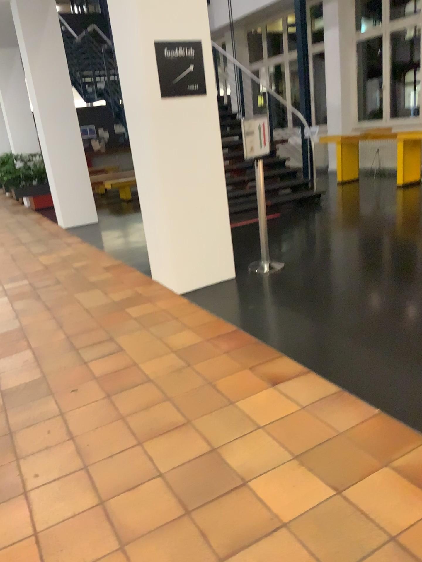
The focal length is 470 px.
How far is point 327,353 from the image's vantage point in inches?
107

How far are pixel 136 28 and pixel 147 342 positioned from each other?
2.32 meters

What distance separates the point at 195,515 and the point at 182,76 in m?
3.09

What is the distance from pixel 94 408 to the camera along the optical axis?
2.45 meters

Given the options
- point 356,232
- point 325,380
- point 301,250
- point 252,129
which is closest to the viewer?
point 325,380

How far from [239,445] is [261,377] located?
1.88ft

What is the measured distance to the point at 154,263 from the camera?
4.31 meters

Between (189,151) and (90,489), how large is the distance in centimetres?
269

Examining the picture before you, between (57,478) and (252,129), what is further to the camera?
(252,129)

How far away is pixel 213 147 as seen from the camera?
3.83 m

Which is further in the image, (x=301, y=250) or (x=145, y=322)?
(x=301, y=250)

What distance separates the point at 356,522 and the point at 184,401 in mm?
1077

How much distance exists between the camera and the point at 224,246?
4.15 m

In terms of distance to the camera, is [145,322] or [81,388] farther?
[145,322]

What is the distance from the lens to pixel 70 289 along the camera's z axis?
439 cm

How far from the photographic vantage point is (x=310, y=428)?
2.10 metres

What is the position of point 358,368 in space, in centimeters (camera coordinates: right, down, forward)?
(80, 51, 251)

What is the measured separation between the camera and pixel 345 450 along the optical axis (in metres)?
1.92

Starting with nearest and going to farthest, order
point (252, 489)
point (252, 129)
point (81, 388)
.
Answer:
point (252, 489), point (81, 388), point (252, 129)

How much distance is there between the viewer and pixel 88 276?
470 cm

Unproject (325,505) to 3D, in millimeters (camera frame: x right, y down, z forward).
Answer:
(414, 828, 1671)

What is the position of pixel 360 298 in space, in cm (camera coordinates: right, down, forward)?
(108, 17, 335)

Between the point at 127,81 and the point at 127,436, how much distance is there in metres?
2.76
